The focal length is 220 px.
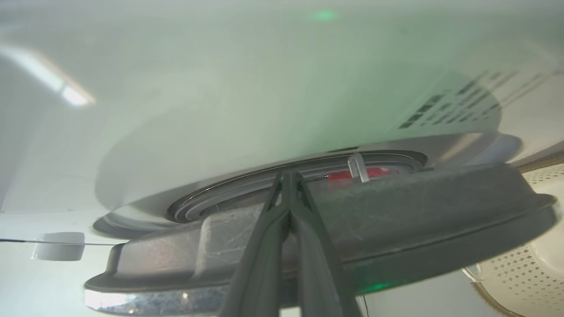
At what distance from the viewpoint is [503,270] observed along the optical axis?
0.372 meters

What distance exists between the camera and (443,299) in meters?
0.582
